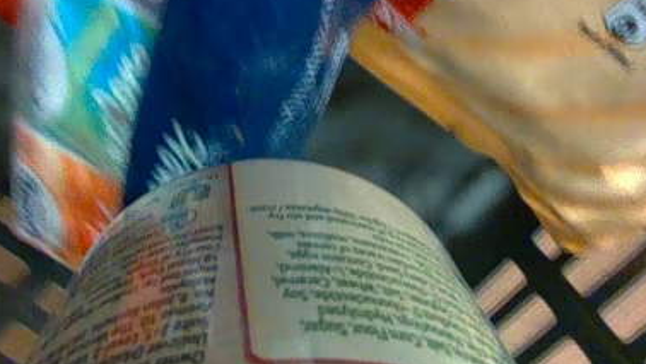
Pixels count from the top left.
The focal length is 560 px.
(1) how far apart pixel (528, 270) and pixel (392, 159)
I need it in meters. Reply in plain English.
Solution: Best guess: 0.063 meters.
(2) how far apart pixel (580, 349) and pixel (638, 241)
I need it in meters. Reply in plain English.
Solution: Best guess: 0.035 meters.
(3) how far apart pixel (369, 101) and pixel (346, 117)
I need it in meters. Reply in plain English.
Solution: Best guess: 0.011 meters.
